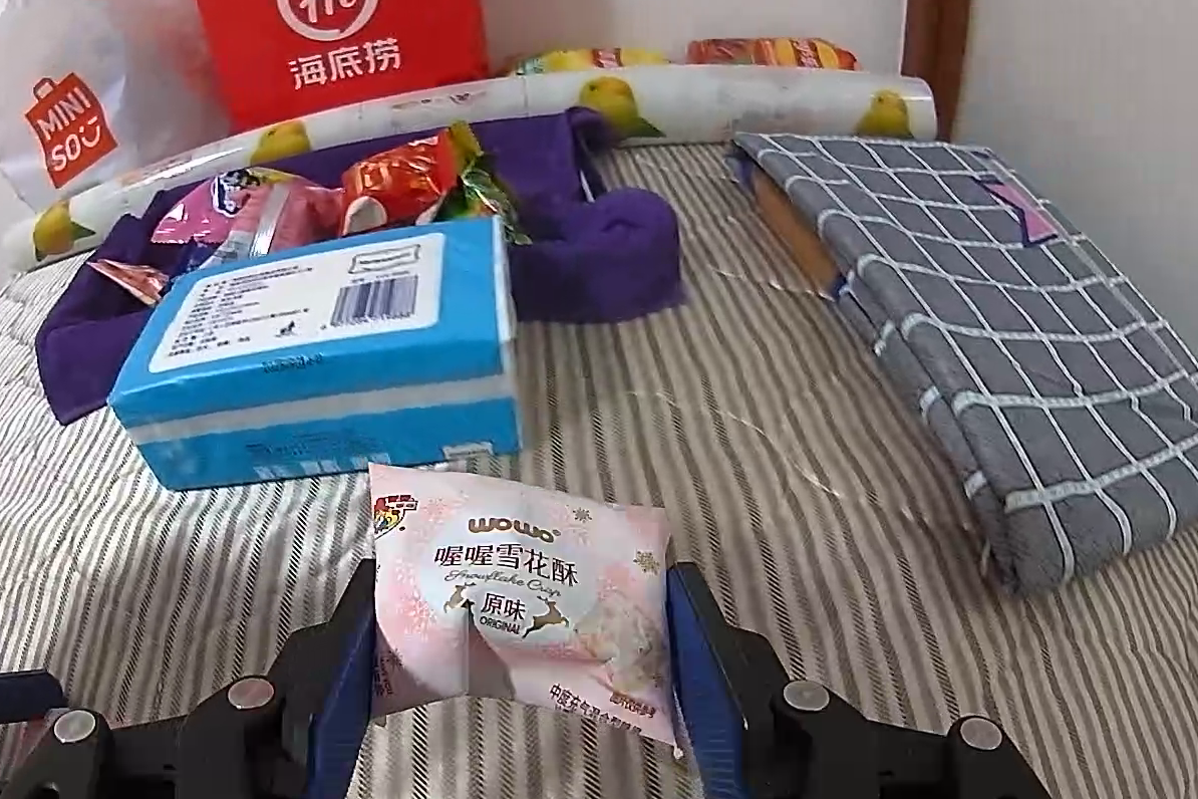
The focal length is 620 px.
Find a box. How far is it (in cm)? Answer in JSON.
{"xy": [352, 352], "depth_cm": 19.3}
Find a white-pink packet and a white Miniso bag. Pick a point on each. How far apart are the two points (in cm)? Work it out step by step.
White-pink packet: pixel (508, 587), depth: about 9.7 cm
White Miniso bag: pixel (95, 84), depth: about 37.1 cm
Difference in the image plane: about 47.8 cm
Depth difference = 37.1 - 9.7 = 27.4 cm
Straight-line distance = sqrt(difference in the image plane^2 + depth difference^2) = sqrt(47.8^2 + 27.4^2) = 55.1 cm
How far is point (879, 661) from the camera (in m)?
0.15
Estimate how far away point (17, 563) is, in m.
0.21
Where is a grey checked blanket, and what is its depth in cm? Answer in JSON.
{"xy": [1060, 334], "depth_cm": 22.0}
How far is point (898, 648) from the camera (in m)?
0.16
